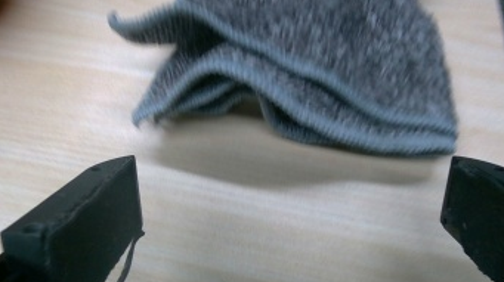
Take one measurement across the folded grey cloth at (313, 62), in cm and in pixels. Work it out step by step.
Real size ≈ 11.2 cm
Opposite edges: (166, 62), (444, 62)
Size in pixels = 444 - 166 = 278 px
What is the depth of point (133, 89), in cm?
15.0
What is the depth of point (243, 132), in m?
0.136
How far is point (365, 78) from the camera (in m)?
0.120
